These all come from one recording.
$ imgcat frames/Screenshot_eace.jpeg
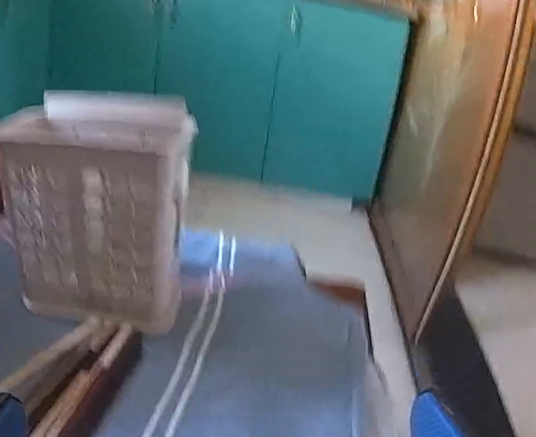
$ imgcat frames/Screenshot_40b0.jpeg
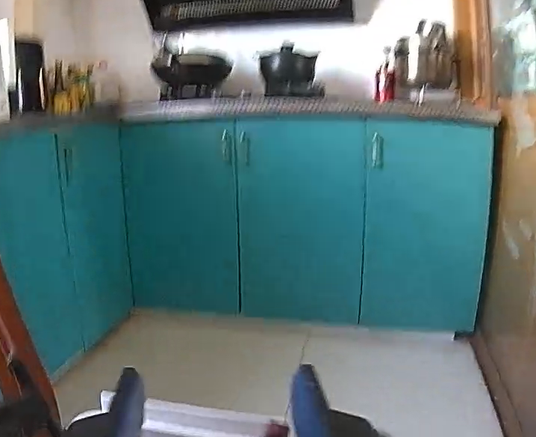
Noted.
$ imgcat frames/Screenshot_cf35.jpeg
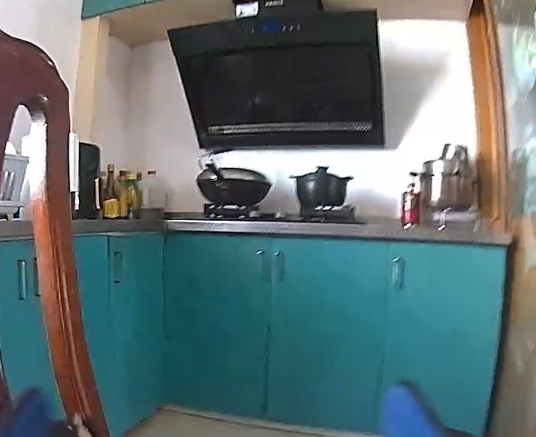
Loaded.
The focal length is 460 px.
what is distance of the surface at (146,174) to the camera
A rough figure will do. approx. 2.3 metres
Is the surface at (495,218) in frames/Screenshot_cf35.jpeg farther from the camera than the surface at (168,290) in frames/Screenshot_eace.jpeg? yes
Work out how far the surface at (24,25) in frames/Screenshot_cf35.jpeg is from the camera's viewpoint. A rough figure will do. approx. 1.6 metres
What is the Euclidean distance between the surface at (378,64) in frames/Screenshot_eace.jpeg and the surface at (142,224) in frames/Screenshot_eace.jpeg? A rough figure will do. approx. 1.4 metres
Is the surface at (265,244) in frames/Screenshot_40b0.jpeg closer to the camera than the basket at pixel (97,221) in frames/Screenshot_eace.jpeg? no
